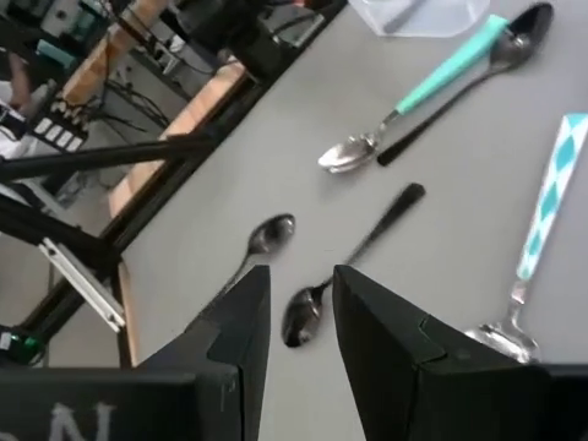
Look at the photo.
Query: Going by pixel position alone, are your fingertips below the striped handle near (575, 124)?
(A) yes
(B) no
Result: (A)
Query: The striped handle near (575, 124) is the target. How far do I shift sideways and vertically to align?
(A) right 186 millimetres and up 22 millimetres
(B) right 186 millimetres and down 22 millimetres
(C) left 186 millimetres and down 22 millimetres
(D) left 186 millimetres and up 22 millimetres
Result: (A)
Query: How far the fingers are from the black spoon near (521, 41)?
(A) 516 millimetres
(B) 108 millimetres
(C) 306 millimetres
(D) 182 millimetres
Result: (C)
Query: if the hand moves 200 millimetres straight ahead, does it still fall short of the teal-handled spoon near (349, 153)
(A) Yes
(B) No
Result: (A)
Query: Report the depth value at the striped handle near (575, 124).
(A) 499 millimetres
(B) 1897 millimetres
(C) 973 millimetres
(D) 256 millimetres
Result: (D)
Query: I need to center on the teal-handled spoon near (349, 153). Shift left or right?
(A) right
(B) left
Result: (A)
